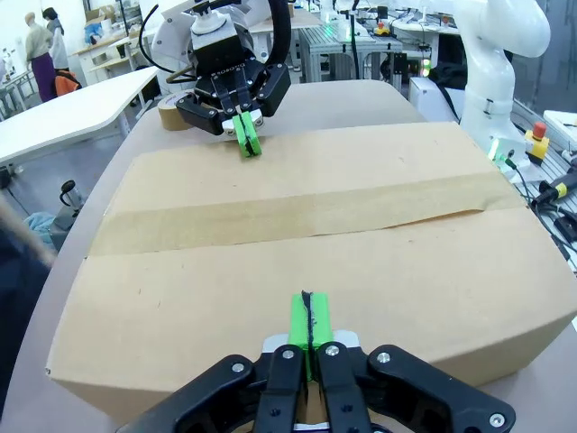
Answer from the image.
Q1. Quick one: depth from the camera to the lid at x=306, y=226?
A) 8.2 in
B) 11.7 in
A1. A

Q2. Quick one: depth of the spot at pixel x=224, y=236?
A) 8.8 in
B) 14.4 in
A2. A

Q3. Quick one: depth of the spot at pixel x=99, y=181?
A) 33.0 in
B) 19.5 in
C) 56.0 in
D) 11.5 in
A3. B

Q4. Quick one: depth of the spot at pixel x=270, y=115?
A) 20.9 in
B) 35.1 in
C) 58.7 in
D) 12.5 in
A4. D

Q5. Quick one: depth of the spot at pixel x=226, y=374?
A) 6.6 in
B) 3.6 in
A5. B

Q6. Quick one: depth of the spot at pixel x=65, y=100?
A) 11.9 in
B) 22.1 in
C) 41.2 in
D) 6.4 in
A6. C

